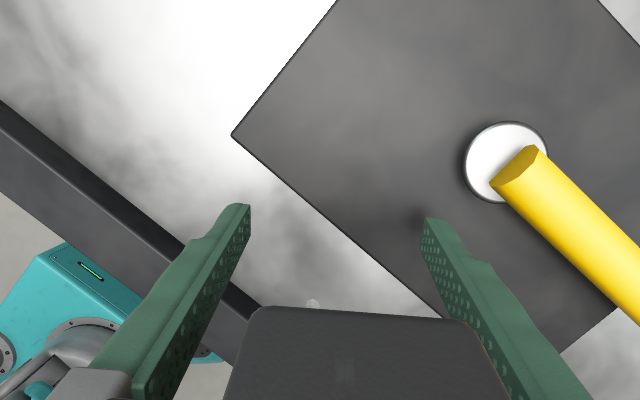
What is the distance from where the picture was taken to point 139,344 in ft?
0.267

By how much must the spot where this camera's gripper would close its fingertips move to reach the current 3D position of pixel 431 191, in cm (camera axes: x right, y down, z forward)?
(5.0, -1.7, 1.5)

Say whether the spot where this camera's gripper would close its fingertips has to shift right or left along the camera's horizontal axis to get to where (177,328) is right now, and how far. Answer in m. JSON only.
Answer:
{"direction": "left", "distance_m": 0.043}

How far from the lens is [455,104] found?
172mm

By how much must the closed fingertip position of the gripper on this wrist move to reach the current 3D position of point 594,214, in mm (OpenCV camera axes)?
(112, -6, -13)

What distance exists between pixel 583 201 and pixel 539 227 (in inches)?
0.80

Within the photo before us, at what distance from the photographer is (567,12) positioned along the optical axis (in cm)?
16.1

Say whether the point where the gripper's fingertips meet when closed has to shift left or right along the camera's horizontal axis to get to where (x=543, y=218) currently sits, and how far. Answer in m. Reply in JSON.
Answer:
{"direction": "right", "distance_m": 0.092}

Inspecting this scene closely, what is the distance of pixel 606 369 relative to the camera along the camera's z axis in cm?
25.9

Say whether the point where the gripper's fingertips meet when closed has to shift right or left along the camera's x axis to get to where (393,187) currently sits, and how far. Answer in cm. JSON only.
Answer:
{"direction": "right", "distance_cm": 3.0}

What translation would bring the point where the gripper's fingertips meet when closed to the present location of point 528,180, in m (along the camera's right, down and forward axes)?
(0.081, -0.021, -0.018)

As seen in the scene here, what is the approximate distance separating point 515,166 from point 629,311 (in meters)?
0.093

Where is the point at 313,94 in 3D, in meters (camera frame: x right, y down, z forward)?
(-0.003, -0.052, 0.174)

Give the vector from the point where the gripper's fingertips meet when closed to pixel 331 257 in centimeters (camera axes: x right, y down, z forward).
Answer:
(0.0, 2.8, 8.0)

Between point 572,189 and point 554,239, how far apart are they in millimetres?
25

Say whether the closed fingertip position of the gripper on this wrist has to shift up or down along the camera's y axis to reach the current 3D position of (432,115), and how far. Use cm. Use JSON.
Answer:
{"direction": "up", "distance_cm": 5.4}

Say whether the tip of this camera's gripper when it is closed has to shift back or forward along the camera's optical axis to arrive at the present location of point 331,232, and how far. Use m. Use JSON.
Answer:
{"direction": "forward", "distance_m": 0.075}

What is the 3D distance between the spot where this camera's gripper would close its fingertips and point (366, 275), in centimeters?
9.5

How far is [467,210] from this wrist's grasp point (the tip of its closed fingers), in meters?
0.071

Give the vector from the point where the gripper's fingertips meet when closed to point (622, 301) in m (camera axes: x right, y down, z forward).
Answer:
(0.135, 0.035, -0.001)
